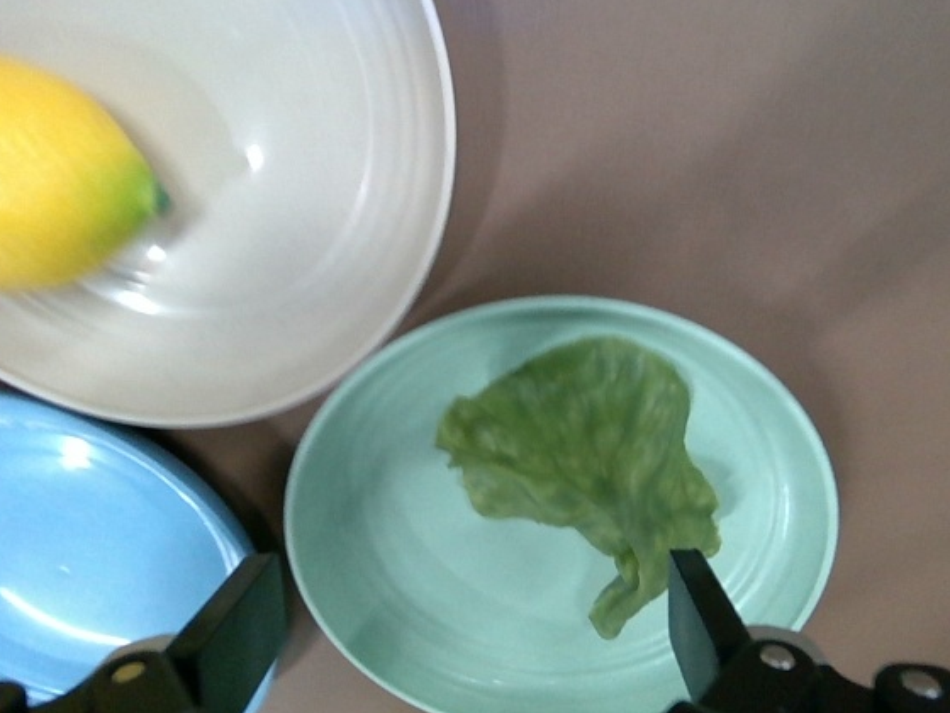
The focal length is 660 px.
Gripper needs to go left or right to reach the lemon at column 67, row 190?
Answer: Left
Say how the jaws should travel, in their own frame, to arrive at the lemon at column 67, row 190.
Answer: 11 cm left; 9 cm up; 2 cm forward
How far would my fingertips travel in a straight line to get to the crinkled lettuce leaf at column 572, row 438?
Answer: 7 cm
